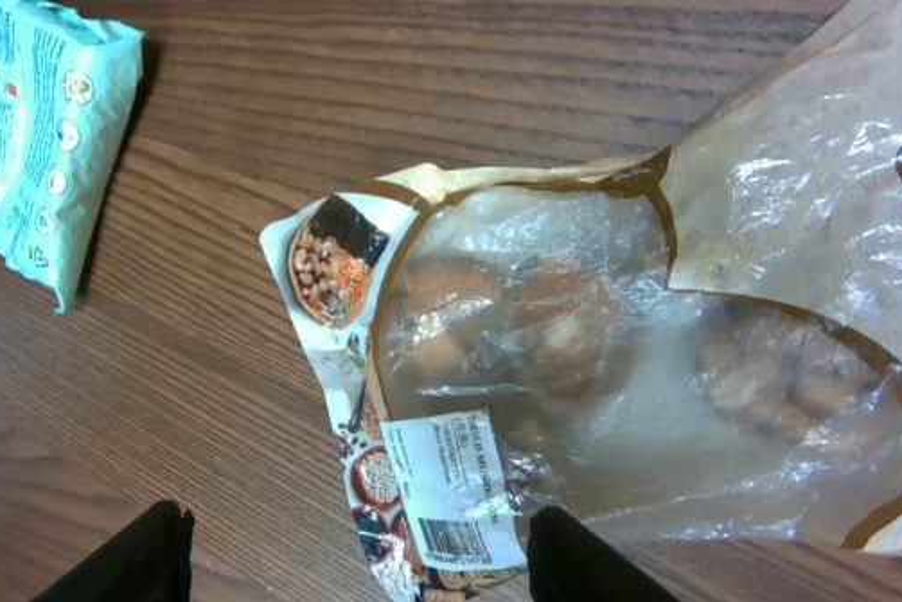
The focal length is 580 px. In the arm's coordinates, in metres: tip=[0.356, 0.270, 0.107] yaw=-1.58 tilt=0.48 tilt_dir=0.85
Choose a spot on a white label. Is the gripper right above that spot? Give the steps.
White label: pixel (441, 448)
Spot straight below the gripper: (474, 411)
Gap right in the image ≈ -0.009 m
Gap up in the image ≈ -0.012 m
Image right, in the arm's axes = (cos(yaw), sin(yaw)) = (cos(-1.58), sin(-1.58)) = (-0.009, -1.000)
Image up, in the arm's axes = (-sin(yaw), cos(yaw)) = (1.000, -0.009)
Move = gap right × image right + gap up × image up = -0.009 × (-0.009, -1.000) + (-0.012) × (1.000, -0.009) = (-0.012, 0.009) m
New position = tip + move = (0.356, 0.270) + (-0.012, 0.009) = (0.344, 0.279) m
Length of the move = √((-0.012)² + 0.009²) = 0.015 m
Lined up (within 0.02 m)? 0.015 < 0.02, so yes
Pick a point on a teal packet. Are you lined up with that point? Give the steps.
Teal packet: pixel (61, 61)
Spot straight below the gripper: (474, 411)
Gap right in the image ≈ -0.163 m
Gap up in the image ≈ 0.116 m
Image right, in the arm's axes = (cos(yaw), sin(yaw)) = (cos(-1.58), sin(-1.58)) = (-0.009, -1.000)
Image up, in the arm's axes = (-sin(yaw), cos(yaw)) = (1.000, -0.009)
Move = gap right × image right + gap up × image up = -0.163 × (-0.009, -1.000) + 0.116 × (1.000, -0.009) = (0.117, 0.162) m
New position = tip + move = (0.356, 0.270) + (0.117, 0.162) = (0.473, 0.432) m
Length of the move = √(0.117² + 0.162²) = 0.200 m
Lined up (within 0.02 m)? 0.200 ≥ 0.02, so no
